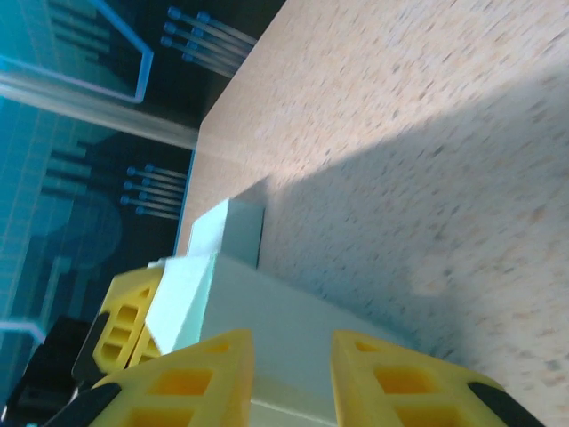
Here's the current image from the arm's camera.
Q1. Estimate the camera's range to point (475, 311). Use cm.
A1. Estimated at 14.0cm.

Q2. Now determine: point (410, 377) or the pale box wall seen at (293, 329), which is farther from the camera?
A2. The more distant is the pale box wall seen at (293, 329).

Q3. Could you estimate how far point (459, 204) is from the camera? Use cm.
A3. The camera is 15.7cm from point (459, 204).

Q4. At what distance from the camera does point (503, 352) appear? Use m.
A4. Depth: 0.127m.

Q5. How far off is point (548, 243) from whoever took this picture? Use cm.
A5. Maybe 12.2cm.

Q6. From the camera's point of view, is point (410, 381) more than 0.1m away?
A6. no

